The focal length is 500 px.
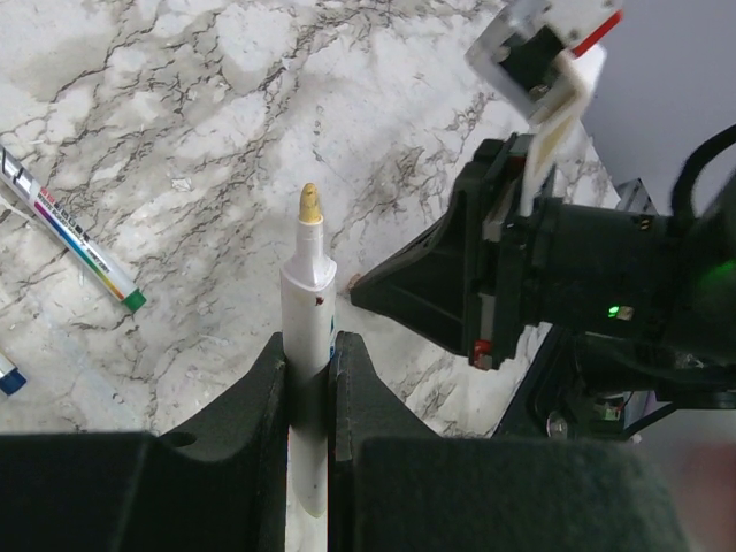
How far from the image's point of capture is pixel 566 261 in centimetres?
21.5

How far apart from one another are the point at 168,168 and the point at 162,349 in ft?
0.316

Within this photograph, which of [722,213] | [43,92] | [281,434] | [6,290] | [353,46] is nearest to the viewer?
[281,434]

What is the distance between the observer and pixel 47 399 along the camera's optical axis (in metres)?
0.204

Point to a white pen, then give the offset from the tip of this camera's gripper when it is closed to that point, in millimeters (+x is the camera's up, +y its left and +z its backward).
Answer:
(308, 288), offset (18, -3, 44)

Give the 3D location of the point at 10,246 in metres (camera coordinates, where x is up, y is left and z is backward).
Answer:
(0.013, 0.155, -0.207)

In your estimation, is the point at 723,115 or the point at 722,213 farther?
the point at 723,115

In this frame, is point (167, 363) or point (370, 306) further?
point (370, 306)

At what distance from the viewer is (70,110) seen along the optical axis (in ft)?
0.770

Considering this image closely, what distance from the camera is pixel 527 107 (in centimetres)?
19.0

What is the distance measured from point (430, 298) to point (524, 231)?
83 millimetres

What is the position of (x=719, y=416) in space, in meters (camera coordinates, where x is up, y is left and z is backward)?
(-0.194, -0.480, -0.701)

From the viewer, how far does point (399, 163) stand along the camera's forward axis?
0.385m

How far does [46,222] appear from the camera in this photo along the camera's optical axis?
0.704ft

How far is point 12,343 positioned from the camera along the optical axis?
0.656 ft

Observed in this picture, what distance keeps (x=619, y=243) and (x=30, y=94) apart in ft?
0.891

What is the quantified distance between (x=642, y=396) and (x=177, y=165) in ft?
1.770

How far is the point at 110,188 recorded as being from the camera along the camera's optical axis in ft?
0.788
